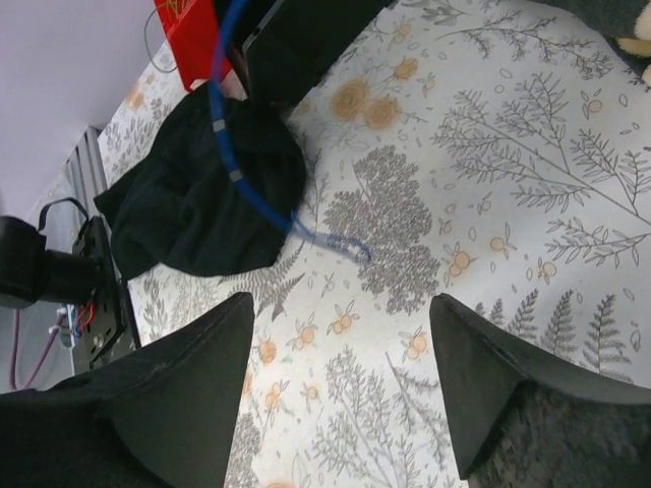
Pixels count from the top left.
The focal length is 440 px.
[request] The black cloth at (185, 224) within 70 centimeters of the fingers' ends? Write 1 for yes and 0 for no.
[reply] 1
